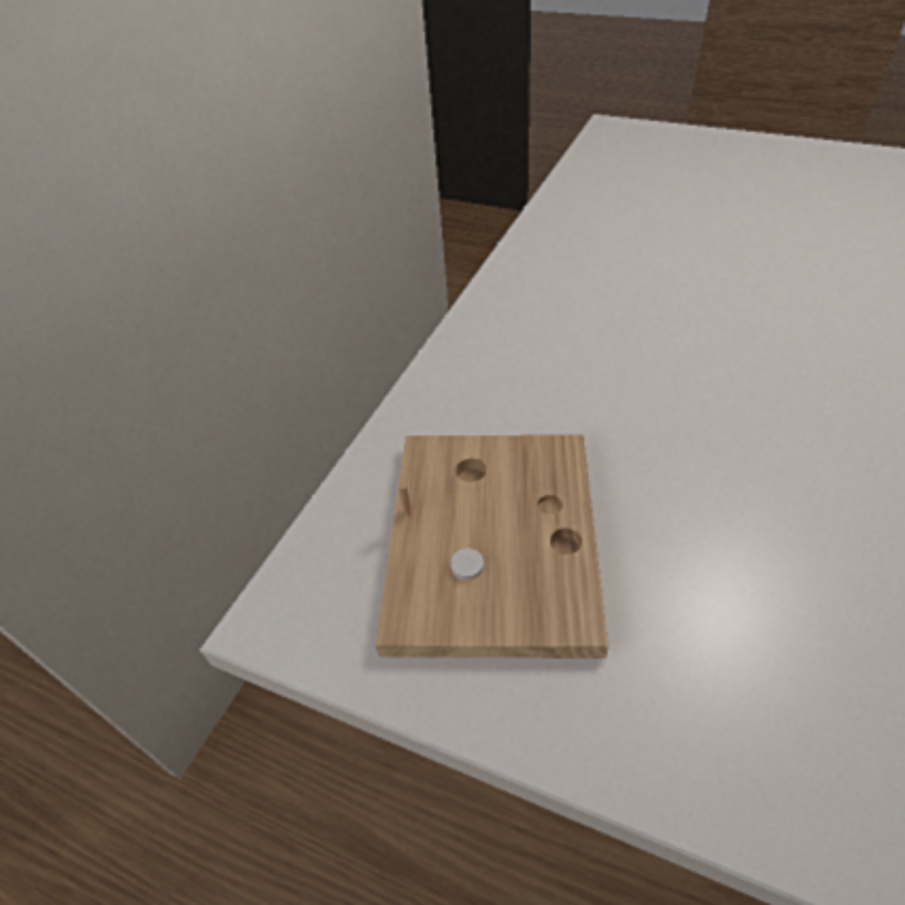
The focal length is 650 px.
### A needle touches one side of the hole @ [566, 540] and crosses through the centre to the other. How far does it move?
roughly 1 in

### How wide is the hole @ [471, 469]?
roughly 1 in

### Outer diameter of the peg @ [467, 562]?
roughly 1 in

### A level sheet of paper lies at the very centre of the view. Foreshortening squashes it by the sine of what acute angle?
roughly 47 deg

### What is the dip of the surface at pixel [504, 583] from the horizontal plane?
roughly 0 deg

